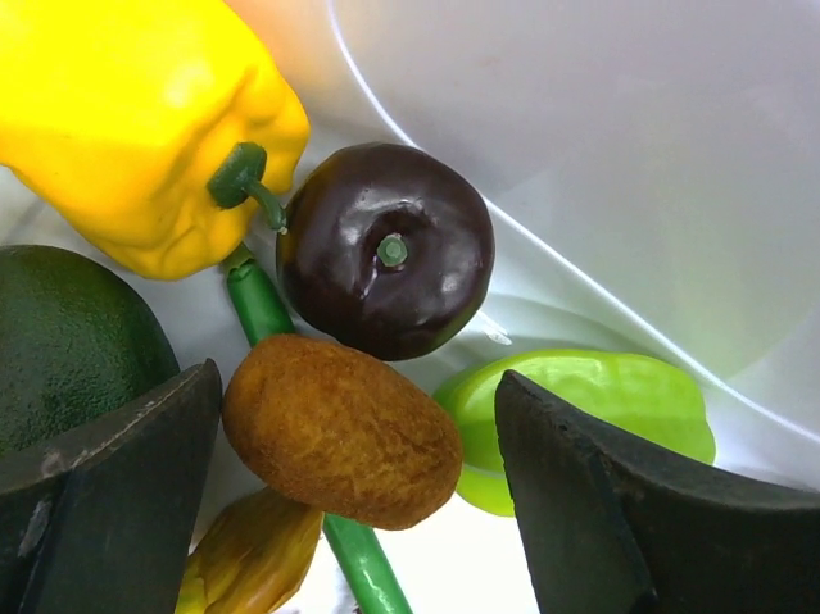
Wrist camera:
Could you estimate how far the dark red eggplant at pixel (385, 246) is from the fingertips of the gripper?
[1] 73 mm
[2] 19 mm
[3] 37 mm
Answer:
[3] 37 mm
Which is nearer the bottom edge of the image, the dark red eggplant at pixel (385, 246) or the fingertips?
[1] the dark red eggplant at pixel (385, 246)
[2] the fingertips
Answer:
[2] the fingertips
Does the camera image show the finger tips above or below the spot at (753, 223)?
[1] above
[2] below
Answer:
[2] below
